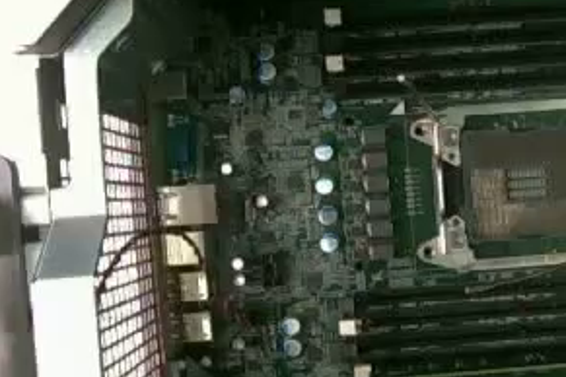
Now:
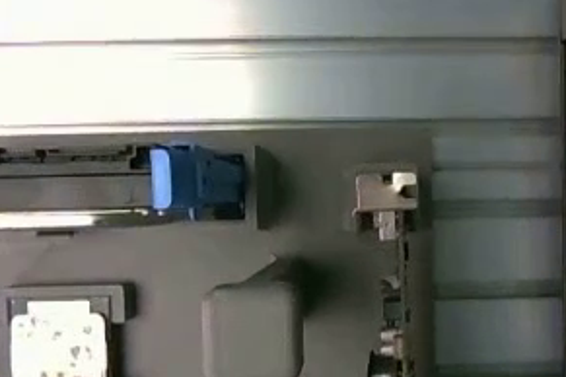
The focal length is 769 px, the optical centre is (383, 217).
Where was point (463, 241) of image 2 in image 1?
hidden
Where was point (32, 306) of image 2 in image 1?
out of view
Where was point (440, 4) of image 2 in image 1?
hidden
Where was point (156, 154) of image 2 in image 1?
out of view
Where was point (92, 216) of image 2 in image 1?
out of view
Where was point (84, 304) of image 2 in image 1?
out of view
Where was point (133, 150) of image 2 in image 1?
out of view
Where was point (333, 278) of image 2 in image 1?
out of view
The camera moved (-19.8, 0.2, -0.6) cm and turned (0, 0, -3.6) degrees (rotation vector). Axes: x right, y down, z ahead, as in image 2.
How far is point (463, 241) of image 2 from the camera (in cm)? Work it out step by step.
Match in image 1: hidden, so can't triangulate
Depth by eye ≈ 37.4 cm
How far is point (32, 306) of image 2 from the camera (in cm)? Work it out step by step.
Match in image 1: out of view, so can't triangulate
Depth by eye ≈ 34.9 cm
